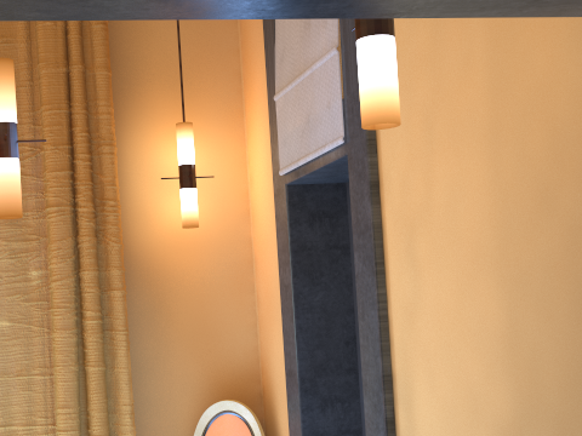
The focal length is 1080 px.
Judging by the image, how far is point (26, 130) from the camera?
5301mm

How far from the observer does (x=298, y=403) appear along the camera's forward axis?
16.0 feet

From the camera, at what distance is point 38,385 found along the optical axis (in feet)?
17.1

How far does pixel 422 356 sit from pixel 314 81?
136 centimetres

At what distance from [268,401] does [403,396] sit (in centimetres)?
186

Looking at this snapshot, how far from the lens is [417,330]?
364 centimetres

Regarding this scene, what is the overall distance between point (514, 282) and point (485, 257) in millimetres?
181

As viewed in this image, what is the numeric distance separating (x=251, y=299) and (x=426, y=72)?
2.44 metres

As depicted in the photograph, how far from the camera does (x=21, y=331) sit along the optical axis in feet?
17.1

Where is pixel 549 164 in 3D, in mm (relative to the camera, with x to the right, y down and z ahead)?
(649, -133, 2795)

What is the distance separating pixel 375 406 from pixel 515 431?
3.25ft

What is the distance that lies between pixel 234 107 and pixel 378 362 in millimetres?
2272

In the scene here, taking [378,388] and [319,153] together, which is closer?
[378,388]

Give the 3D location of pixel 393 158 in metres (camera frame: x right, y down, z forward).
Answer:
(0.35, -0.21, 3.80)

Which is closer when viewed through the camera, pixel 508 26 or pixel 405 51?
pixel 508 26

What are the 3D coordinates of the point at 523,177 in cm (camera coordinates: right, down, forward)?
(61, -10, 293)

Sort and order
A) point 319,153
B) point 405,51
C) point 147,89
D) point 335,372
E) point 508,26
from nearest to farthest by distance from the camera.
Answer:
point 508,26, point 405,51, point 319,153, point 335,372, point 147,89

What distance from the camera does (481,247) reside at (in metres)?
3.17

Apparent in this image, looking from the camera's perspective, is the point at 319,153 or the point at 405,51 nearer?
the point at 405,51

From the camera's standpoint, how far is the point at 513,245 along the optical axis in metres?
2.99

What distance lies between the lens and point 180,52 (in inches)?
217

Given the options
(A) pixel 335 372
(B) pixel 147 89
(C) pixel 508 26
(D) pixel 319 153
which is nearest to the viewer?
(C) pixel 508 26

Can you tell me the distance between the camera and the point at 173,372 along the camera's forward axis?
553cm
